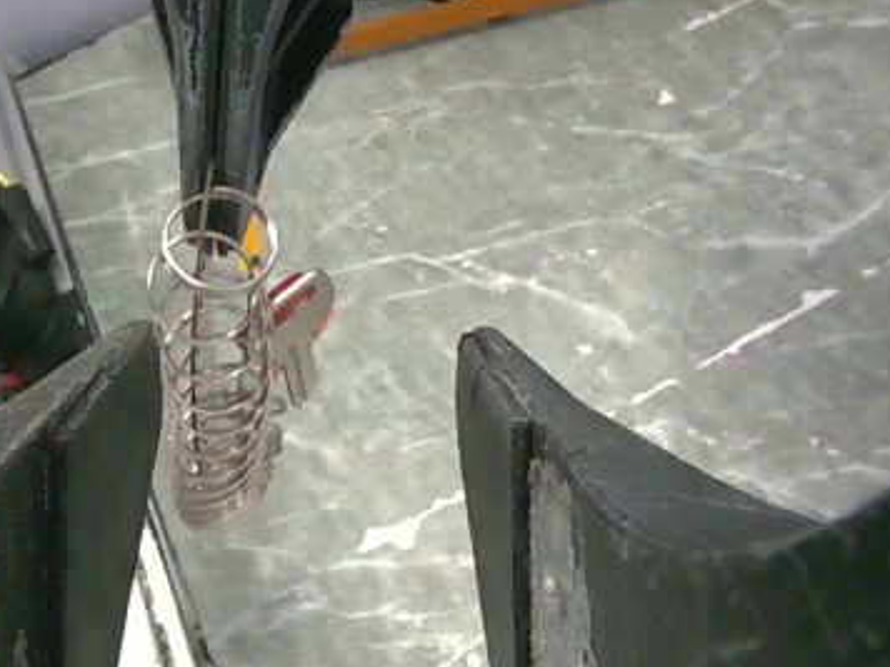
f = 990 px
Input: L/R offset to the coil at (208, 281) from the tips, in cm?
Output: left: 2.4
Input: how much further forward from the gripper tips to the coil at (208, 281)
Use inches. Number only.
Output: 1.3
